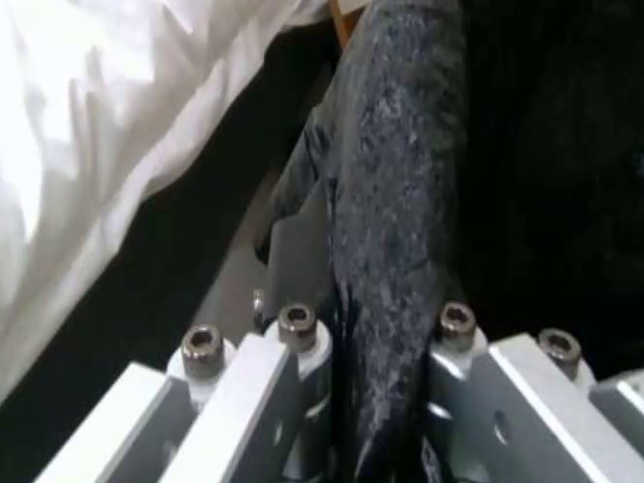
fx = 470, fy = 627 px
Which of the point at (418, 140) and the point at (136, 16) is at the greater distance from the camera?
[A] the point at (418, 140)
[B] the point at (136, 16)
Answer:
B
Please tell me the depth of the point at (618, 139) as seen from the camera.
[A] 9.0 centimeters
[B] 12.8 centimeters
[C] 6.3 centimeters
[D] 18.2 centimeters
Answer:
D
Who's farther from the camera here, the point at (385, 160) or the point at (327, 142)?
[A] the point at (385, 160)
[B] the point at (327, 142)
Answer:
B
